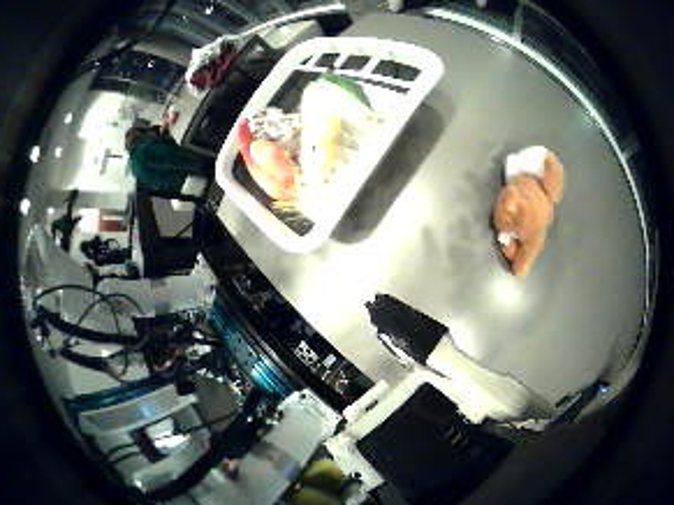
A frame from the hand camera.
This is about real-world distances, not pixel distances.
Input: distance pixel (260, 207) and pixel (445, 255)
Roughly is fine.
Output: 33 centimeters
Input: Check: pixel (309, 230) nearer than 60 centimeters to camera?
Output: yes
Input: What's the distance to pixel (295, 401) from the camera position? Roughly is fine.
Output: 31 centimeters
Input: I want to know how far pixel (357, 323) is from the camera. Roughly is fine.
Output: 33 centimeters
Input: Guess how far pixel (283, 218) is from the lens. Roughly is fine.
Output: 29 centimeters
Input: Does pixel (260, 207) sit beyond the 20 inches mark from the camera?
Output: no
